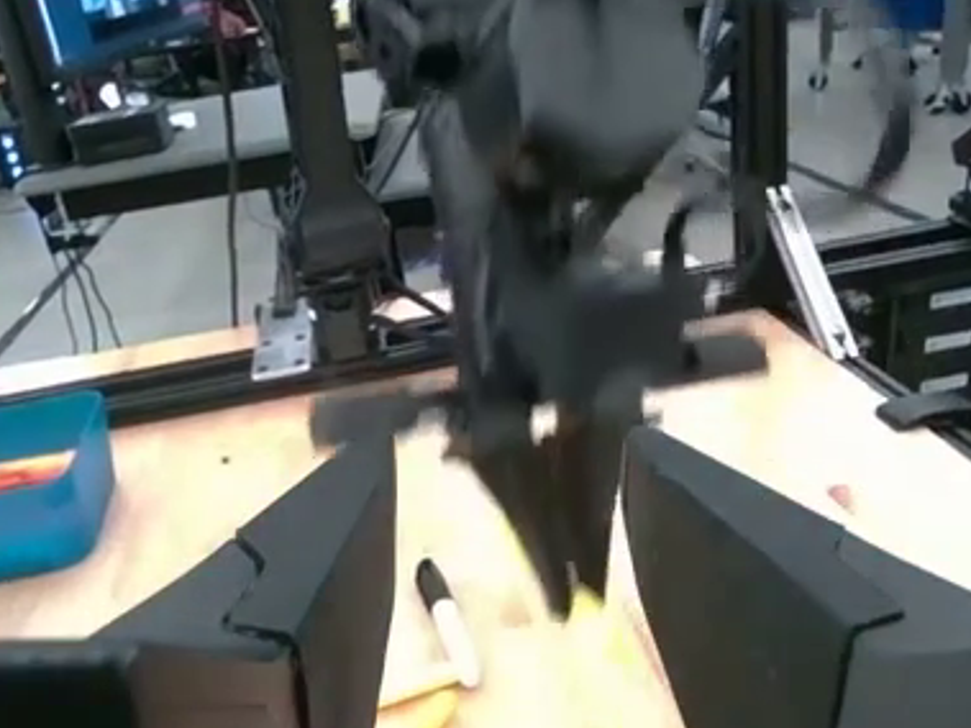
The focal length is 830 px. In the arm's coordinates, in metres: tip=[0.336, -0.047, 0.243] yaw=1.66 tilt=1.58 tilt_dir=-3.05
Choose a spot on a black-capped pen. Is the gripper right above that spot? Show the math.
Black-capped pen: pixel (444, 619)
Spot straight below the gripper: below the image
Error right in the image ~ -0.035 m
Error up in the image ~ 0.247 m
Image right, in the arm's axes = (cos(yaw), sin(yaw)) = (cos(1.66), sin(1.66)) = (-0.089, 0.996)
Image up, in the arm's axes = (-sin(yaw), cos(yaw)) = (-0.996, -0.089)
Move = error right * image right + error up * image up = -0.035 * (-0.089, 0.996) + 0.247 * (-0.996, -0.089) = (-0.243, -0.057) m
New position = tip + move = (0.336, -0.047) + (-0.243, -0.057) = (0.093, -0.104) m
Length of the move = sqrt((-0.243)**2 + (-0.057)**2) = 0.250 m
Lined up (within 0.02 m)? 0.250 >= 0.02, so no
